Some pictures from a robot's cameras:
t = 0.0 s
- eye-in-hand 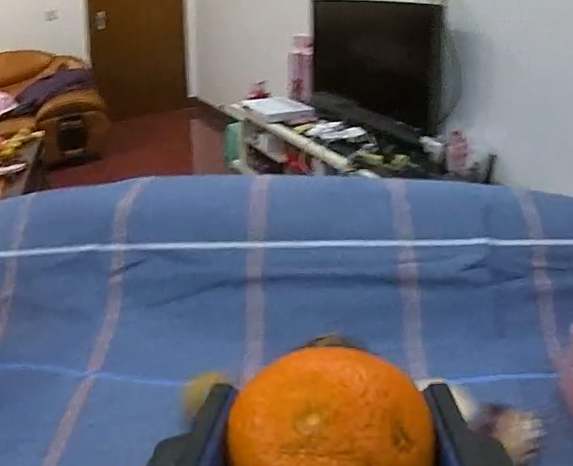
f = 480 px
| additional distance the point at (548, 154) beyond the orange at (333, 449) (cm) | 116 |
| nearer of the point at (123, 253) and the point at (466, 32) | point at (123, 253) |
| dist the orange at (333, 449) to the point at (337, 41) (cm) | 195 |
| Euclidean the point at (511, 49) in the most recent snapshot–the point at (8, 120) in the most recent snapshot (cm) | 303 |
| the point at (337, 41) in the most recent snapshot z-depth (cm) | 184 |
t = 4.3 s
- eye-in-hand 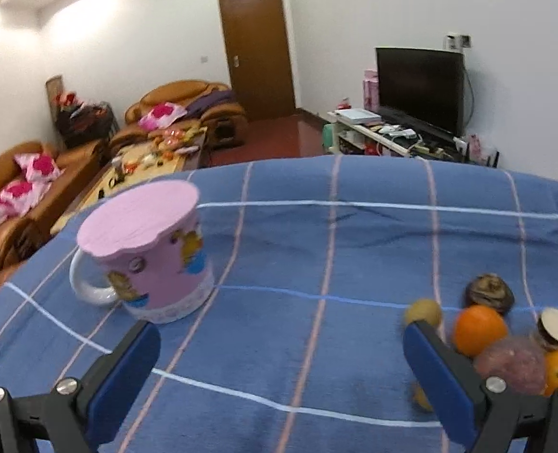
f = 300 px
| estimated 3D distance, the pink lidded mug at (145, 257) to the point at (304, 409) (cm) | 13 |
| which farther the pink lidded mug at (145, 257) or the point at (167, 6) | point at (167, 6) |
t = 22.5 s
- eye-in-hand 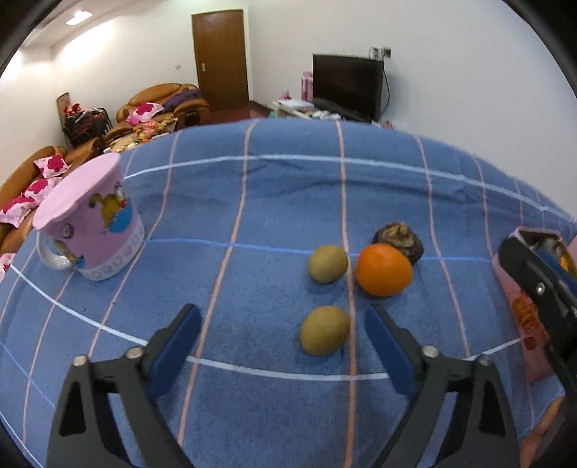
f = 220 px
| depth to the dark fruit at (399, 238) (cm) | 15 |
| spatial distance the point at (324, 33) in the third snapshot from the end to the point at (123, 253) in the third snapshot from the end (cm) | 184 |
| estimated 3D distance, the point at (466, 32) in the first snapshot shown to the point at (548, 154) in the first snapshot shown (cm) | 51 |
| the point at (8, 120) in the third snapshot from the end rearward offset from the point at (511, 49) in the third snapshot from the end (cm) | 155 |
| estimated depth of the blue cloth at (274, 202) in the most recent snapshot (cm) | 19 |
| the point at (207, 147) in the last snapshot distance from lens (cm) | 20 |
